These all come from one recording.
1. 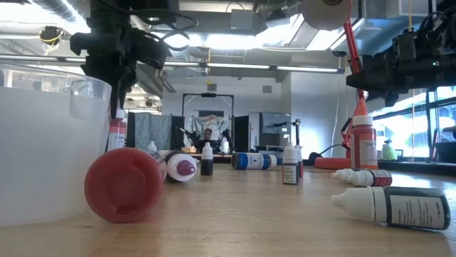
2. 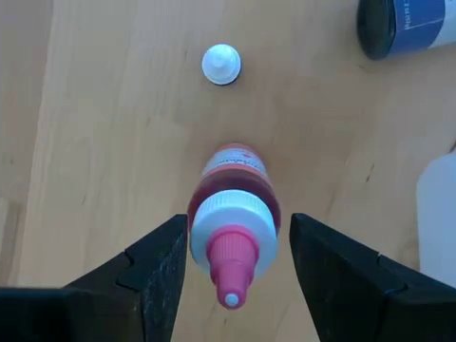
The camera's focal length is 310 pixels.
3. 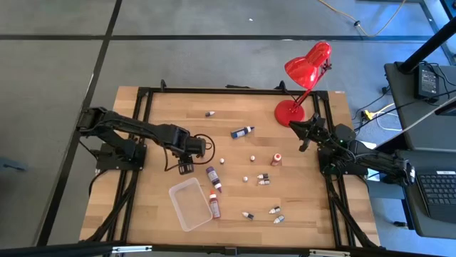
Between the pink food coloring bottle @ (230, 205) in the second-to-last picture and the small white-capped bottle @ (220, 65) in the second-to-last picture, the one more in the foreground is the pink food coloring bottle.
